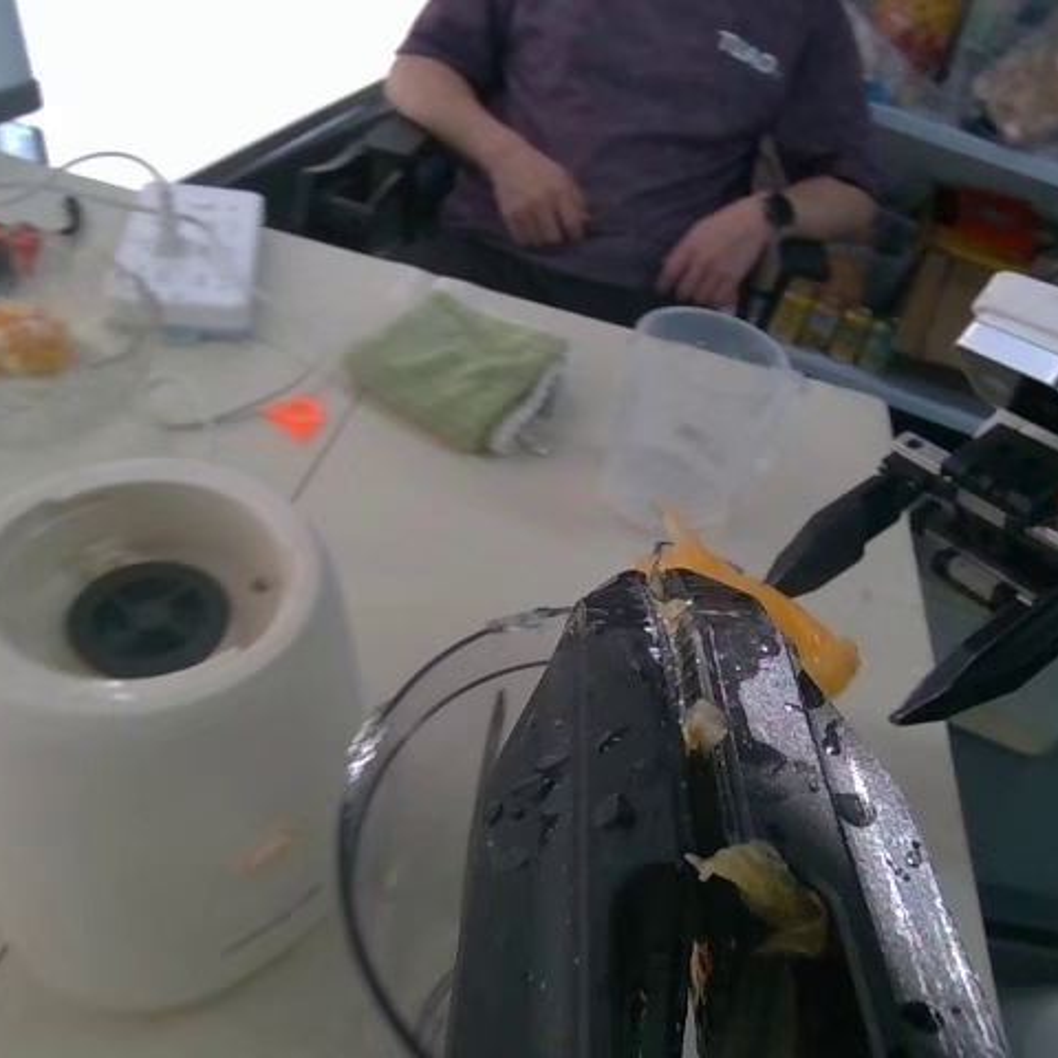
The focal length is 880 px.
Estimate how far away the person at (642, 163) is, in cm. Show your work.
Real size: about 52.5 cm
Edge pixels: (459, 163), (871, 163)
Size in pixels = 871 - 459 = 412 px
Depth = focal length * real size / size in pixels = 880 * 52.5 / 412 = 112.1 cm
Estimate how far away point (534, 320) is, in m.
0.71
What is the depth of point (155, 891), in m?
0.26
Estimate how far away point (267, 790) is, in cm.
25.8
